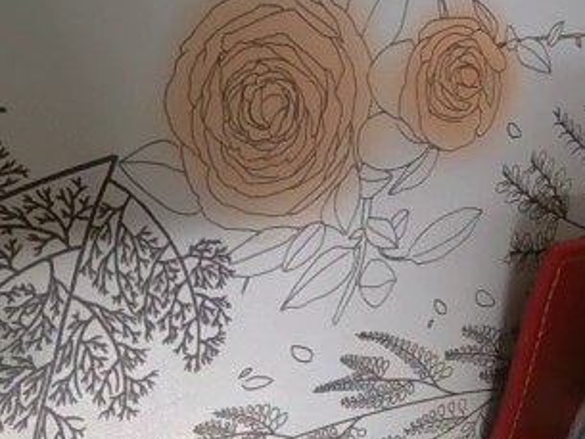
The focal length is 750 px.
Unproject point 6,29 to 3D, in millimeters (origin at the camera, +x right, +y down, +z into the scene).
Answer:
(-39, -26, 103)

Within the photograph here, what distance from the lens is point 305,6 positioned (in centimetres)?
12.7

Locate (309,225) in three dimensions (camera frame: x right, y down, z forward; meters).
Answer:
(0.003, 0.001, 0.136)

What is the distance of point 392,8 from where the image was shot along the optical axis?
136mm

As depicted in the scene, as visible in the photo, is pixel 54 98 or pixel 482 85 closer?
pixel 54 98

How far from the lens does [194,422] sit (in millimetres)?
131

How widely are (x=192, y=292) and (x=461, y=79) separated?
6.8cm

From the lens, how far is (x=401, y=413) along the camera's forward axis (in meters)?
0.158

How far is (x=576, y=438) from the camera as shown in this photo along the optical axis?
18.1cm

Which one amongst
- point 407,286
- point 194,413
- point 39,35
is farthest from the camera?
point 407,286

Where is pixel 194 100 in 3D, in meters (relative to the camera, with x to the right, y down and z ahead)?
(-0.016, -0.019, 0.119)

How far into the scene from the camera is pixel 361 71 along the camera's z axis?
5.33 inches

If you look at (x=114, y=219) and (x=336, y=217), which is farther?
(x=336, y=217)

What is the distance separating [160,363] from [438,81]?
0.074 metres

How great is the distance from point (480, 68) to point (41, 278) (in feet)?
0.307

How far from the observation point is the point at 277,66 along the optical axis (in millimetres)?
126

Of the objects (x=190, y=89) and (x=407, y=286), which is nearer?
(x=190, y=89)

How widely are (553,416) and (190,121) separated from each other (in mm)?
114

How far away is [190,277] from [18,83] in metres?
0.041

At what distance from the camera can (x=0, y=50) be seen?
103 millimetres

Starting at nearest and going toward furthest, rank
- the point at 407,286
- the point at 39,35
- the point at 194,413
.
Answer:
the point at 39,35
the point at 194,413
the point at 407,286

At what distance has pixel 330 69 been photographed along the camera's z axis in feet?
0.433
